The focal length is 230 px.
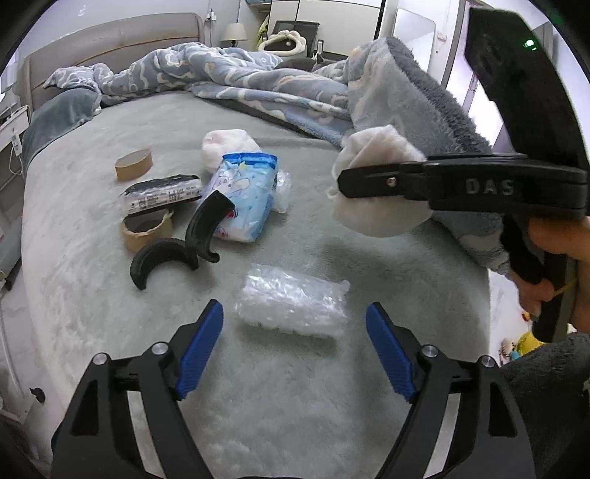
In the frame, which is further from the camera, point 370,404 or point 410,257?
point 410,257

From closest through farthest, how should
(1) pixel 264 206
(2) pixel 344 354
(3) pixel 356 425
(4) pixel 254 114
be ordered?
(3) pixel 356 425 < (2) pixel 344 354 < (1) pixel 264 206 < (4) pixel 254 114

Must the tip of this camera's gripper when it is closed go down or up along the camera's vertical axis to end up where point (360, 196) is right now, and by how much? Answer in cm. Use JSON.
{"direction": "up", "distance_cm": 6.3}

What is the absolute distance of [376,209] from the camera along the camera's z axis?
12.7 cm

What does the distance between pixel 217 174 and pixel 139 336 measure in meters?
0.14

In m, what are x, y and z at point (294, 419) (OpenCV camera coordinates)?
(0.001, 0.094, 0.095)

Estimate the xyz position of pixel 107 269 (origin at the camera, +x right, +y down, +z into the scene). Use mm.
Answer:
(-153, 21, 139)

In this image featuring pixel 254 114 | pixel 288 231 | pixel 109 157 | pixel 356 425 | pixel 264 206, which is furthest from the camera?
pixel 254 114

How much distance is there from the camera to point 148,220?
0.15 meters

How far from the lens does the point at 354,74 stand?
0.27m

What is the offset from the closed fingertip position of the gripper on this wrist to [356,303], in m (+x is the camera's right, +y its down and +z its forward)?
(0.043, 0.006, 0.018)

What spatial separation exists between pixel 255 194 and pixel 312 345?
113mm

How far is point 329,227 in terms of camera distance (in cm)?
20.0

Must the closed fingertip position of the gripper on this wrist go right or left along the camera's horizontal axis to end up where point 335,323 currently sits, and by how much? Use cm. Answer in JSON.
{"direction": "right", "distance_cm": 2.3}

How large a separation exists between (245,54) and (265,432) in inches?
41.00

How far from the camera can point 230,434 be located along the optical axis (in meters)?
0.09

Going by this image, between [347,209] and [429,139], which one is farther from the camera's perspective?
[429,139]

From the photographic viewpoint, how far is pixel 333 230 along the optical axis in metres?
0.20

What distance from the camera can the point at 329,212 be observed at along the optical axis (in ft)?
0.70

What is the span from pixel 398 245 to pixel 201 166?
23.8cm

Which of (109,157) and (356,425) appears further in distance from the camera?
(109,157)

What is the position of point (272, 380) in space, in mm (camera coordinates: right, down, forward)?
(-12, 76, 110)

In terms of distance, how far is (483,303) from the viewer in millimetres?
155

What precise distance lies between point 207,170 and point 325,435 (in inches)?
10.71

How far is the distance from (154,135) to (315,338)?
41.6 cm

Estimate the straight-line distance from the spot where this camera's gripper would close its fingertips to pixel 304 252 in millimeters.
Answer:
55

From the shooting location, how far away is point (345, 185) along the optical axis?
0.426 ft
